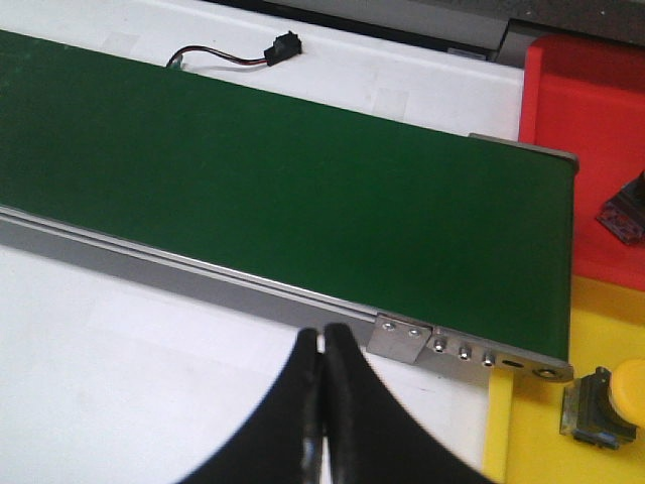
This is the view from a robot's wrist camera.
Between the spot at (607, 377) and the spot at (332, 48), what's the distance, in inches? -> ~14.9 inches
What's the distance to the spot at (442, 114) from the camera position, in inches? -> Approximately 18.3 inches.
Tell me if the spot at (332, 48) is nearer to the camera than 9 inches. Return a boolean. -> false
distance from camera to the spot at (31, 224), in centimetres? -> Around 32.6 centimetres.
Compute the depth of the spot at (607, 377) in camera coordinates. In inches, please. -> 11.7 inches or so.
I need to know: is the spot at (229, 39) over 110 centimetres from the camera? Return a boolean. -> false
